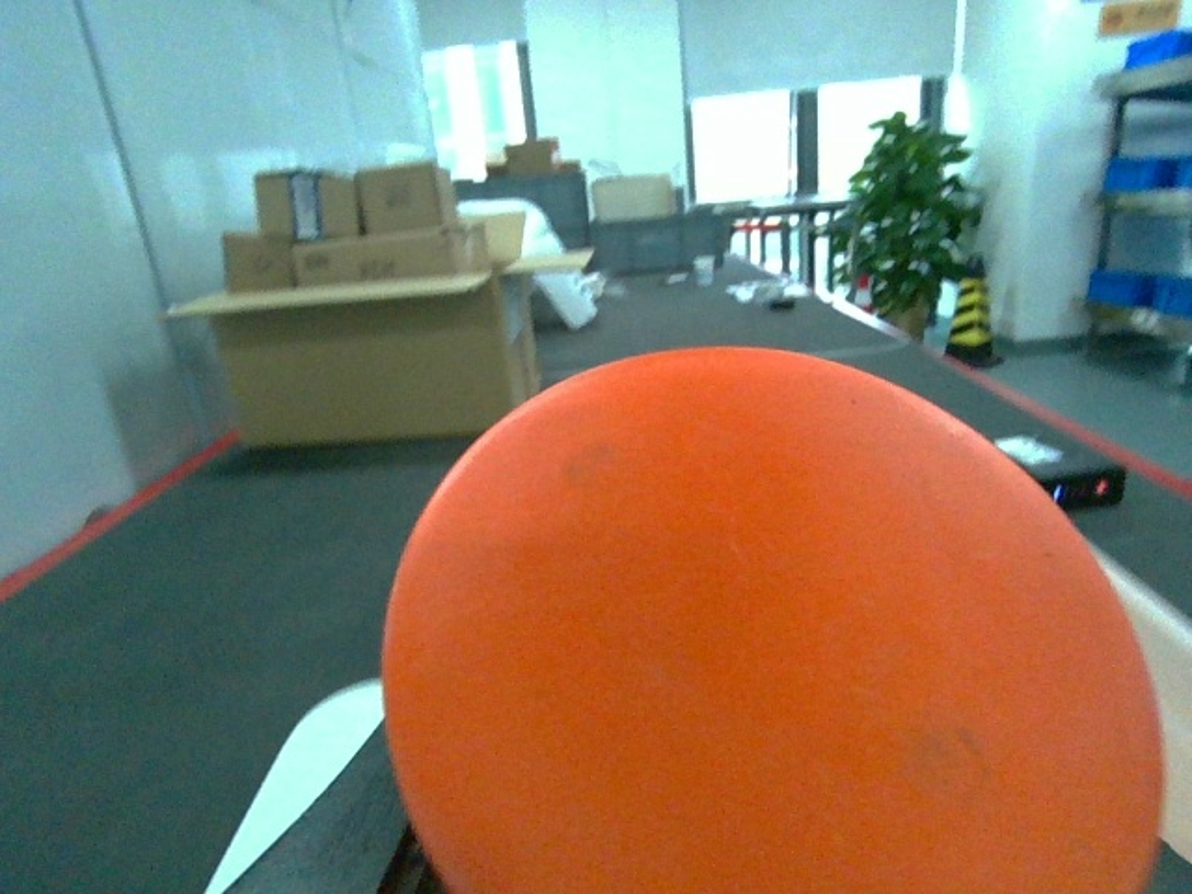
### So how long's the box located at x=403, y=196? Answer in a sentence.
That's around 14.8 centimetres.

